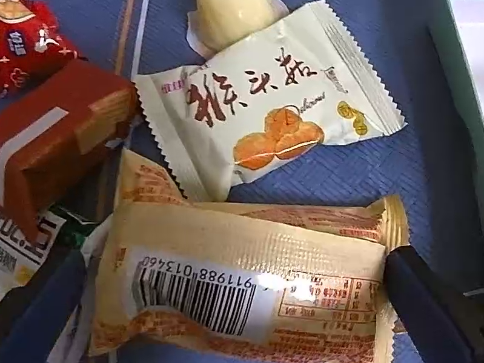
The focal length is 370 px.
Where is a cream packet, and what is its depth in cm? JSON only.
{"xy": [268, 101], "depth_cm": 13.1}
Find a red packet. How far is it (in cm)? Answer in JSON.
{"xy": [1, 53], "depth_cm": 16.0}
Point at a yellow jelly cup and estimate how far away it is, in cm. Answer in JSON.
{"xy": [231, 4], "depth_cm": 14.2}
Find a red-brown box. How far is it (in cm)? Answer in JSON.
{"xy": [49, 137], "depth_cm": 12.0}
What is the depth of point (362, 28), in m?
0.158
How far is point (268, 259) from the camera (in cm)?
9.1
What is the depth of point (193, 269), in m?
0.092
